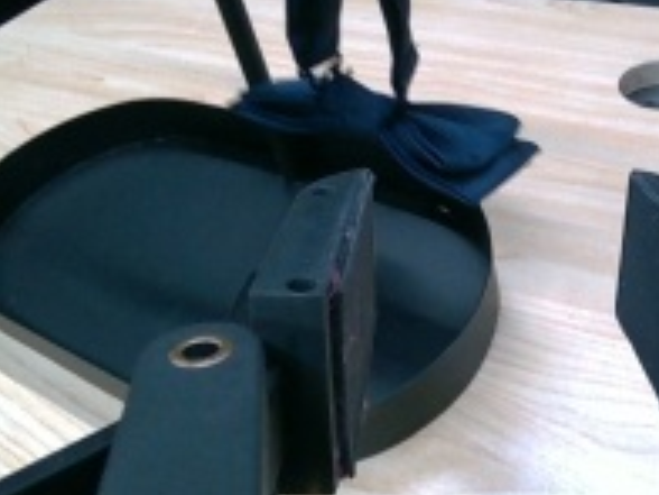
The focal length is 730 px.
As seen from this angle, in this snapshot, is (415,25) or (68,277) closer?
(68,277)

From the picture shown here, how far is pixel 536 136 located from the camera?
1.239 feet

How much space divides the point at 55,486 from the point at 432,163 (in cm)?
20.5

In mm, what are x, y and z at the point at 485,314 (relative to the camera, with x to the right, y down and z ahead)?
(61, 26, 280)

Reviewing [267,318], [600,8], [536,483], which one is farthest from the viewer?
[600,8]

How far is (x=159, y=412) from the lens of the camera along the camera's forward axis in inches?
2.58

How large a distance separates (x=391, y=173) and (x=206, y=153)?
129mm

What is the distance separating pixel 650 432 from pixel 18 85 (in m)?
0.50

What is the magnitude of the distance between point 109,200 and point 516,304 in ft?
0.79

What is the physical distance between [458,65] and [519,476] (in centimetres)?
27.5

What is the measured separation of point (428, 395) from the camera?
0.864 feet

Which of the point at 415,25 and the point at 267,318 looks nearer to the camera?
the point at 267,318

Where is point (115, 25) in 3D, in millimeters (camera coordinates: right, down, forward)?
(-169, -180, 612)

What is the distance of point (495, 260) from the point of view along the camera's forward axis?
32.4 centimetres

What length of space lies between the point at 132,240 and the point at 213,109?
84 mm

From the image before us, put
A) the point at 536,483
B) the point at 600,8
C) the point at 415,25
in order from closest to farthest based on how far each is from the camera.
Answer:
the point at 536,483
the point at 600,8
the point at 415,25

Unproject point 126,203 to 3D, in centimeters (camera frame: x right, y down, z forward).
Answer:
(-11.0, -2.5, 42.3)

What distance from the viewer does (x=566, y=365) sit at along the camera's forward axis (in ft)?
0.90

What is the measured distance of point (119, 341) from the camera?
0.35 meters

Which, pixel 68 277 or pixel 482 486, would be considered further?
pixel 68 277

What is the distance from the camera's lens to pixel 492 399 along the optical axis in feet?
0.90

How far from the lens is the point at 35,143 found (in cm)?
44.2

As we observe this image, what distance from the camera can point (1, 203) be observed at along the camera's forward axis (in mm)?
437
